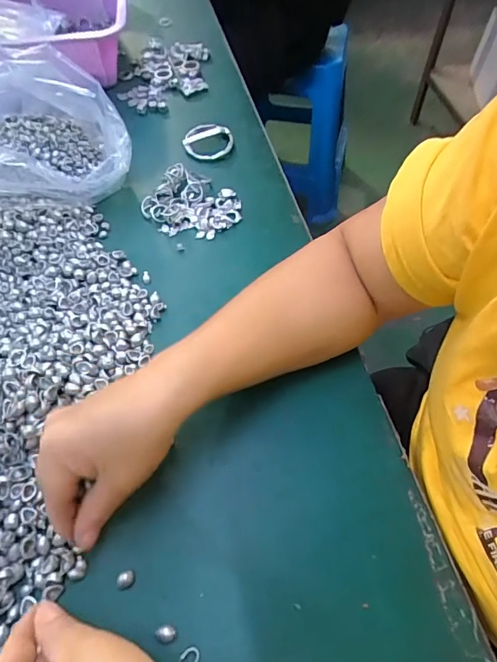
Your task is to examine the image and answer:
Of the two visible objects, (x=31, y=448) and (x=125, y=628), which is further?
(x=31, y=448)

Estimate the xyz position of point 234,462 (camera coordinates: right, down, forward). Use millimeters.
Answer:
(-10, 99, 330)

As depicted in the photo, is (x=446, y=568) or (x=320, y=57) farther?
(x=320, y=57)

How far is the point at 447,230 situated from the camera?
0.255 m

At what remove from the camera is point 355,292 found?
1.049 feet

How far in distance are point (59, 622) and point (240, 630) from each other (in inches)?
4.18

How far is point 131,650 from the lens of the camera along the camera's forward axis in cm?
21.8

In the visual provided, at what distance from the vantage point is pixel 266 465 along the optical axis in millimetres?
329

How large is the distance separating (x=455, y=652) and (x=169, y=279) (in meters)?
0.355

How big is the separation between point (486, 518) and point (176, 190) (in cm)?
41.0

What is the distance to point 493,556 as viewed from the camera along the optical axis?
260 mm

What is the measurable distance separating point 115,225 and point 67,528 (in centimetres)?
30.3

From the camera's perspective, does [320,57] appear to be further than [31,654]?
Yes

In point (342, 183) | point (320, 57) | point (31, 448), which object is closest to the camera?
point (31, 448)

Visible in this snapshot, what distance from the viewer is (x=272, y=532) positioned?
304mm

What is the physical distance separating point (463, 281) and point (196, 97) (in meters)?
0.463

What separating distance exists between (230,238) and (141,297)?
0.114 m

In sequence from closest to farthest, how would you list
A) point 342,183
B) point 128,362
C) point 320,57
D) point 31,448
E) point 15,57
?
point 31,448 < point 128,362 < point 15,57 < point 320,57 < point 342,183

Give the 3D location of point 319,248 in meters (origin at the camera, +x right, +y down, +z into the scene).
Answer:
(0.055, -0.064, 0.342)

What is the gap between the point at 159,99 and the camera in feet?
1.879

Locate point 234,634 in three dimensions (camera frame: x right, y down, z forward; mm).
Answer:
(-8, 185, 269)

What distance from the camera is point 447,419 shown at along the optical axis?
0.935 ft

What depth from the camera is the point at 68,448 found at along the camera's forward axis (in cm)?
25.4
